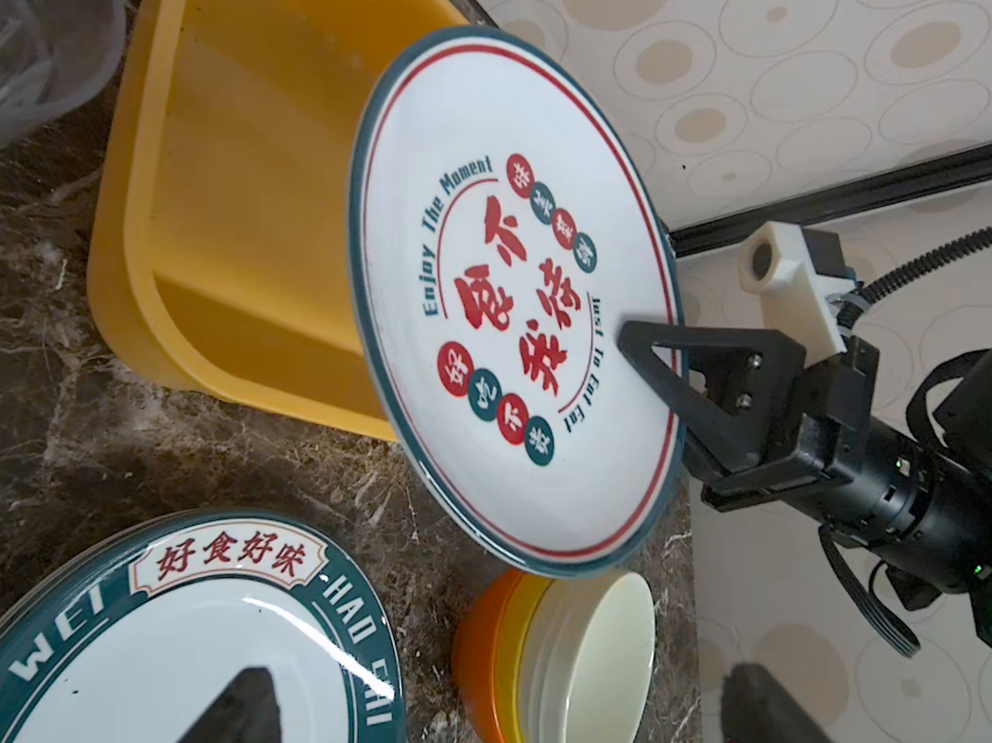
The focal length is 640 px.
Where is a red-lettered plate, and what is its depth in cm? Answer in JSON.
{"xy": [509, 244], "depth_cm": 25.7}
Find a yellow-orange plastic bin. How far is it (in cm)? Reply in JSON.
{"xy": [282, 4], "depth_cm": 35.4}
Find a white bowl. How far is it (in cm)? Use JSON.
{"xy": [566, 684], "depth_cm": 32.1}
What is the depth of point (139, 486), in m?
0.267
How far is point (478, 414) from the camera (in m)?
0.224
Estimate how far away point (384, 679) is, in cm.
31.6
